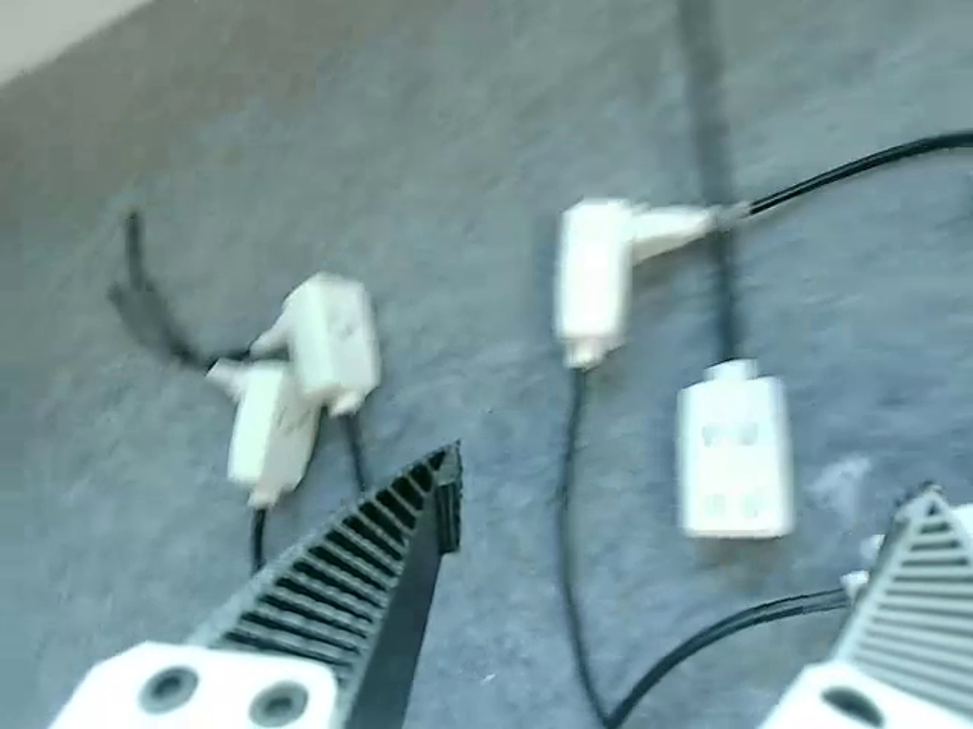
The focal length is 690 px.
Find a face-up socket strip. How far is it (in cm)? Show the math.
Position in the image: (733, 457)
Edges: (730, 362), (737, 538)
Size in the image = √((737 - 730)² + (538 - 362)²) = 176 px
Actual size ≈ 6.1 cm
Depth = focal length · actual size / size in the image = 690 · 6.1 / 176 = 23.9 cm
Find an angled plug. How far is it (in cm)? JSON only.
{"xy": [601, 266], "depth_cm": 25.9}
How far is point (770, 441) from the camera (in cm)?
22.7
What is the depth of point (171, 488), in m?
0.368
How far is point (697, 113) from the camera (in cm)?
29.6
